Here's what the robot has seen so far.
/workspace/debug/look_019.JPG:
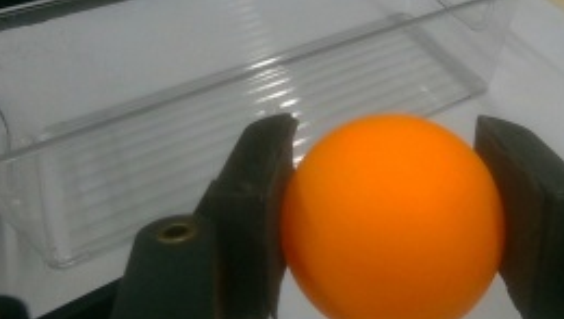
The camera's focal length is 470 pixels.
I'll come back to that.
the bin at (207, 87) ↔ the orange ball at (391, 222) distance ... 13.7 cm.
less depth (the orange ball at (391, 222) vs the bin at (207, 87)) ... The orange ball.
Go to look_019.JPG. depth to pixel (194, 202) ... 24.6 cm.
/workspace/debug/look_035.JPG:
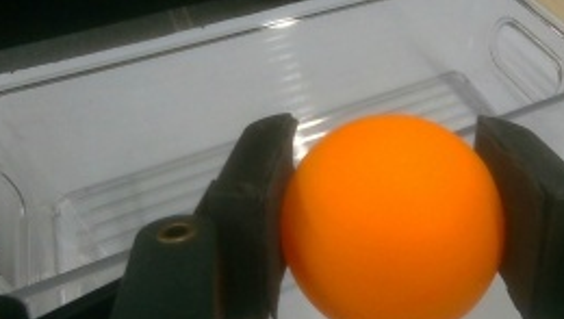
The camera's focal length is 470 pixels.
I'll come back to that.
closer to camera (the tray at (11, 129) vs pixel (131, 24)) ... The tray at (11, 129).
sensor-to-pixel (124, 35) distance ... 131.4 cm.
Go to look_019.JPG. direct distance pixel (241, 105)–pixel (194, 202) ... 6.8 cm.
